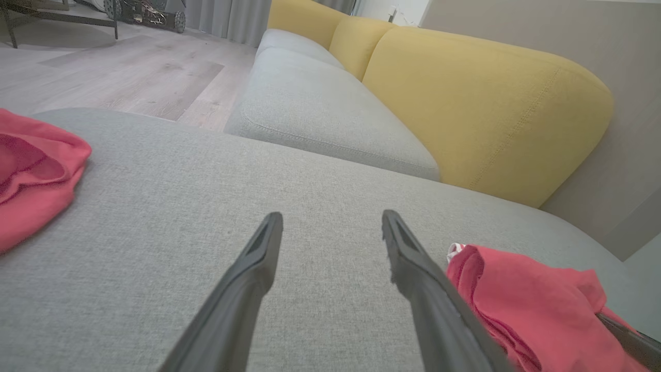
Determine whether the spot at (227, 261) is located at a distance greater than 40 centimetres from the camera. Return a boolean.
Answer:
false
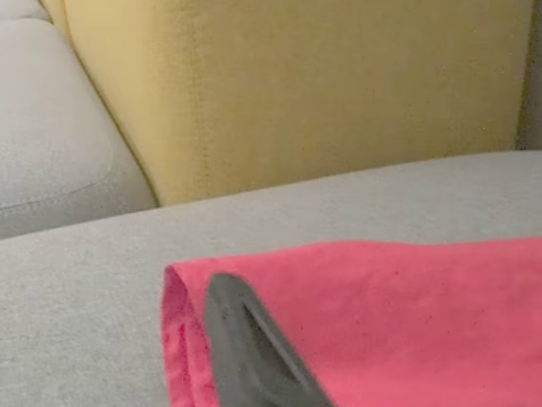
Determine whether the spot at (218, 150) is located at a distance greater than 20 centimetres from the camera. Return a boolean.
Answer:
true
